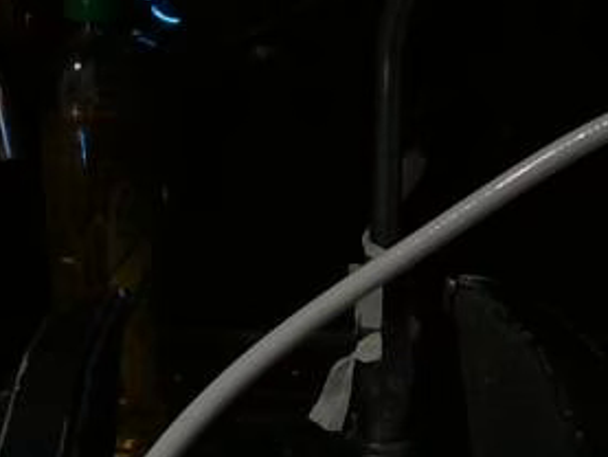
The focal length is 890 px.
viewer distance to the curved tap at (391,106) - 46.2 cm
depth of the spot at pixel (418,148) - 50.9 cm
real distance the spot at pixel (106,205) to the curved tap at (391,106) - 15.6 cm
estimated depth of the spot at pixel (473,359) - 10.8 cm
